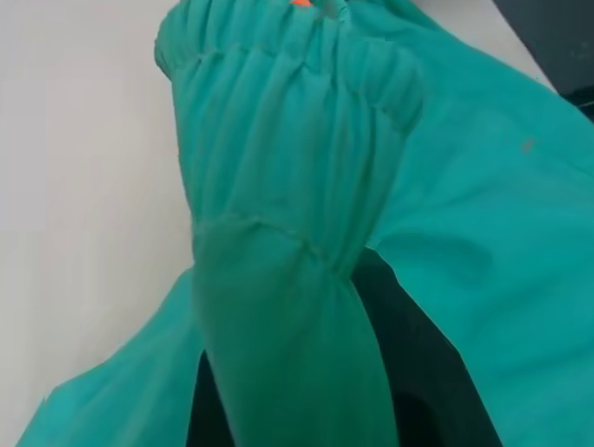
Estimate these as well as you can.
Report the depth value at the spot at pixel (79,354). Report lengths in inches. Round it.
9 in
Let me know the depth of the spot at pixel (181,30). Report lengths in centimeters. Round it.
7 cm
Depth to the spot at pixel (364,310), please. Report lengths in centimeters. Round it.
7 cm
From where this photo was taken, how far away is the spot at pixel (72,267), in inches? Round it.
10 in
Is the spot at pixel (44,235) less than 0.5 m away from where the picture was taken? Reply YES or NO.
YES
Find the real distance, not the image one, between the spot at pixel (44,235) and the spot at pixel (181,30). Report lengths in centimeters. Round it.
24 cm
